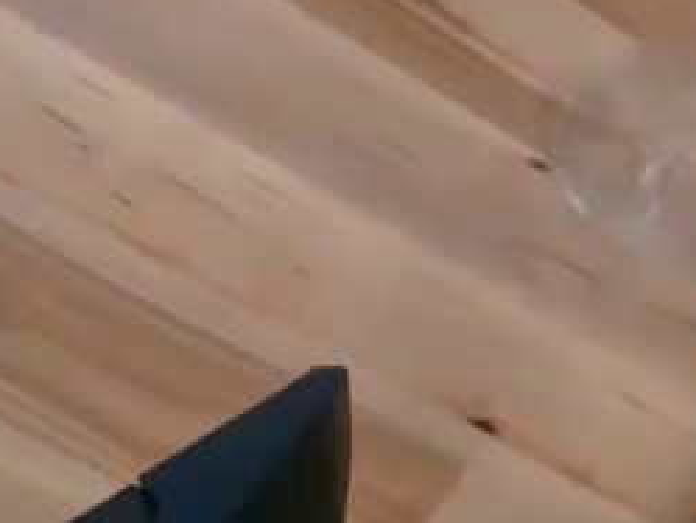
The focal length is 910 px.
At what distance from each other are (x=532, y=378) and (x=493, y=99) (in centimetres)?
9.4

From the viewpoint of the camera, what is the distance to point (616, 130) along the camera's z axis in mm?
272

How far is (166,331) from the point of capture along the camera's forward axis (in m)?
0.30

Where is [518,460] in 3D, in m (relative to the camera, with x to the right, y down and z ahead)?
(0.059, 0.068, 0.307)

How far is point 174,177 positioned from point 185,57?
36mm

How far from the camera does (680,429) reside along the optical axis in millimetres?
300

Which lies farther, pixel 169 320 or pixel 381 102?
pixel 169 320

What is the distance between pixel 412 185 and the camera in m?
0.28

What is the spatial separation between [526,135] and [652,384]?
0.10 metres

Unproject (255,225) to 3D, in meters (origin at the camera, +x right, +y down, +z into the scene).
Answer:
(-0.027, -0.011, 0.288)

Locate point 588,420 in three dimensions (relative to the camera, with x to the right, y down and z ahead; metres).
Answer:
(0.082, 0.054, 0.301)

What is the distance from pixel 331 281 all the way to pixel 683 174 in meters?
0.12

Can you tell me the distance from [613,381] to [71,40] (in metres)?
0.20

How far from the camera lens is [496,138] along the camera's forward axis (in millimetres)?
275

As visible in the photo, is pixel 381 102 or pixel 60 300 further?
pixel 60 300

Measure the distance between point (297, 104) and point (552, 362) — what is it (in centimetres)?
11.7

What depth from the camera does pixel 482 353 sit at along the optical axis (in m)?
0.30

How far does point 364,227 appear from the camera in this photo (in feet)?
0.94

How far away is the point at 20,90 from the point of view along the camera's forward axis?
0.28 m

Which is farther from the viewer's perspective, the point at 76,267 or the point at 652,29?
the point at 76,267

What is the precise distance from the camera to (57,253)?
0.29 meters
